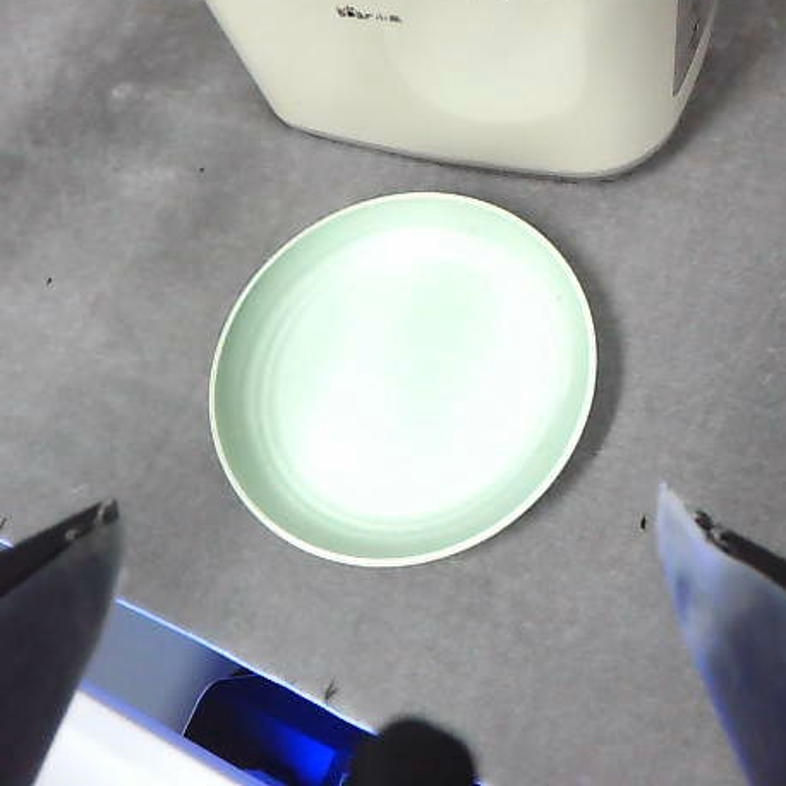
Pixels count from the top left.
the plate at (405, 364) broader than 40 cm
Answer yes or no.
no
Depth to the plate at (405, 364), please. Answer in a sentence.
From where the picture was taken, the plate at (405, 364) is about 40.6 cm away.
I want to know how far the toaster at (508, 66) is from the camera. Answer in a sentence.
In camera coordinates, the toaster at (508, 66) has a depth of 34.1 cm.
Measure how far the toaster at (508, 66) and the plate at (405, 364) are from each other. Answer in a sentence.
The estimated distance from the plate at (405, 364) to the toaster at (508, 66) is 15.3 cm.
